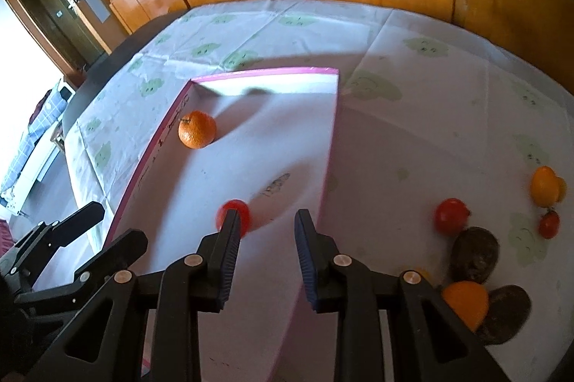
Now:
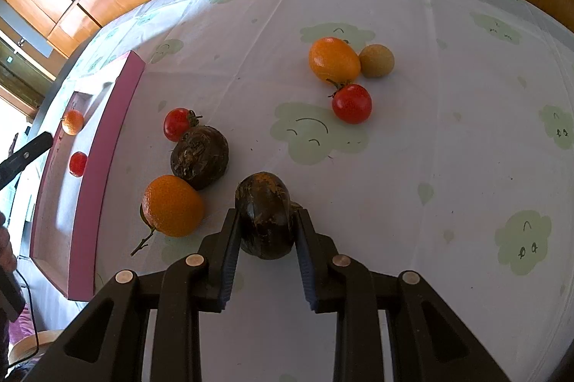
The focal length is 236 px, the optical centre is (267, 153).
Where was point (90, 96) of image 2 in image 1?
[217, 96]
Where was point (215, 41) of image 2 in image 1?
[444, 110]
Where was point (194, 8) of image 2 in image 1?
[385, 42]
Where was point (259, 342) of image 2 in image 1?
out of view
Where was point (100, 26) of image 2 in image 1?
[188, 4]
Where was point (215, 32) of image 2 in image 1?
[438, 96]
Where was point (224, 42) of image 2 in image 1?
[455, 118]
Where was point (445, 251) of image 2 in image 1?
out of view
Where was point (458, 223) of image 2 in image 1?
out of view
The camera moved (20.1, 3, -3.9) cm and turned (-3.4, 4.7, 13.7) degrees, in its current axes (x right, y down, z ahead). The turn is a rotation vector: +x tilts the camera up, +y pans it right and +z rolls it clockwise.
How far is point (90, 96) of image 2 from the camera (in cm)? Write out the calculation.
Match in image 1: (217, 96)
Lens distortion: too large to triangulate
Depth ≈ 31.3 cm
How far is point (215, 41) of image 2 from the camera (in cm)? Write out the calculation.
Match in image 1: (444, 110)
Lens distortion: too large to triangulate
Depth ≈ 23.2 cm
